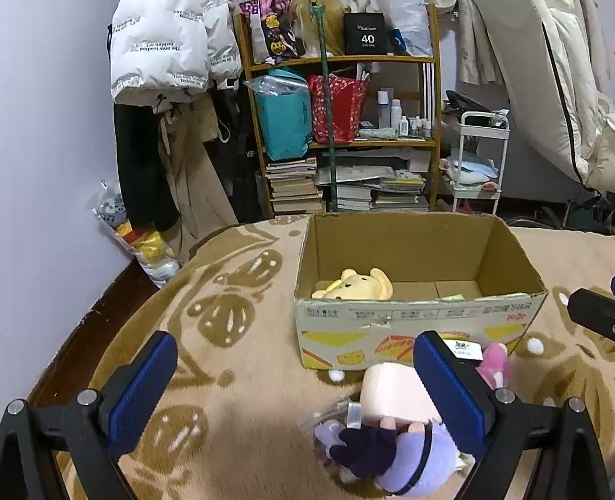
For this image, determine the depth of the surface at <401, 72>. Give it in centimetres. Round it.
It's roughly 106 centimetres from the lens.
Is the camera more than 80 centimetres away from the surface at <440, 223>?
no
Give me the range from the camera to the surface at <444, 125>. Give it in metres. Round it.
Estimated at 0.97 metres.
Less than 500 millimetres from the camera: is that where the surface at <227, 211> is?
no
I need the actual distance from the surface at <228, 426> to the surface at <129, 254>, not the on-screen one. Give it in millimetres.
About 1121 millimetres apart.
